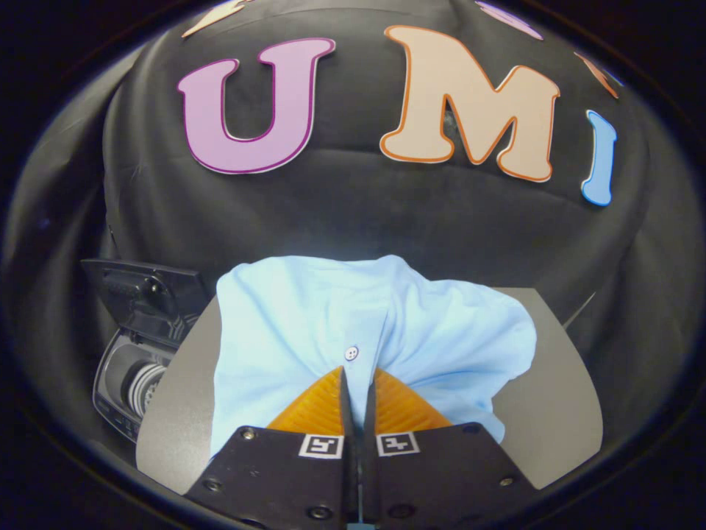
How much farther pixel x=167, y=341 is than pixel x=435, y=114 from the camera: 6.9 centimeters.
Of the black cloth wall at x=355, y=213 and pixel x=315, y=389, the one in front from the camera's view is pixel x=315, y=389.
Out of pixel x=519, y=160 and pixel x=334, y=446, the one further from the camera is pixel x=519, y=160.
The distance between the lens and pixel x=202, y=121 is 28.7 centimeters.
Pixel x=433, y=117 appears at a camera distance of 26.1 centimeters.
